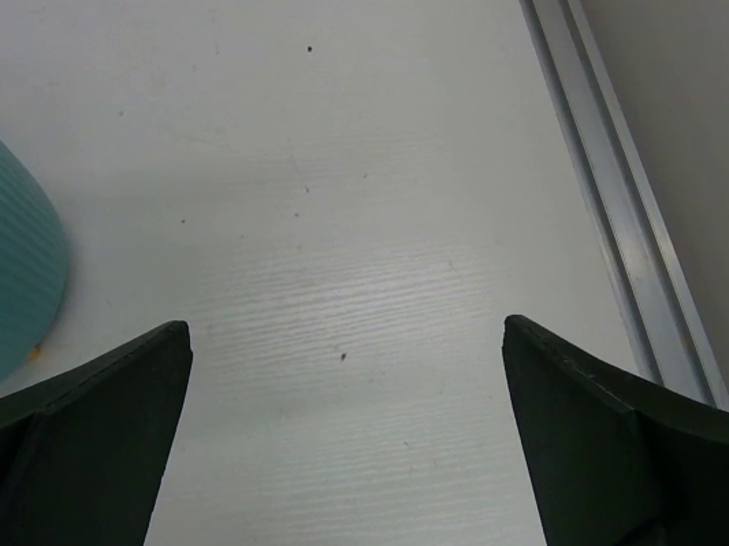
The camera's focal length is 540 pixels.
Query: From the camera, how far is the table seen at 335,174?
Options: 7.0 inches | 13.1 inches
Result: 13.1 inches
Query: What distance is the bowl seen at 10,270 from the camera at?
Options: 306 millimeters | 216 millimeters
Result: 216 millimeters
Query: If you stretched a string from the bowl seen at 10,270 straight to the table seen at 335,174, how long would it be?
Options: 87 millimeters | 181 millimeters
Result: 181 millimeters
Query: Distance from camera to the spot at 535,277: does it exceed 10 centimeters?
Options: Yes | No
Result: Yes
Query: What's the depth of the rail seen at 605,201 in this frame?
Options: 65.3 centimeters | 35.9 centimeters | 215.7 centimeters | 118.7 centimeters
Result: 35.9 centimeters
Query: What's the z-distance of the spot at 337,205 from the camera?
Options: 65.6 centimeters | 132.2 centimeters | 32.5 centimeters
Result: 32.5 centimeters
